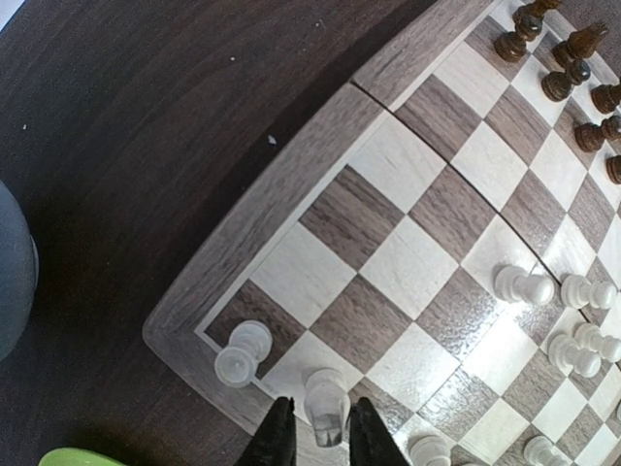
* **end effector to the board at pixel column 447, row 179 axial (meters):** 0.063
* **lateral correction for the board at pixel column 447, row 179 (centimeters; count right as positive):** 5.1
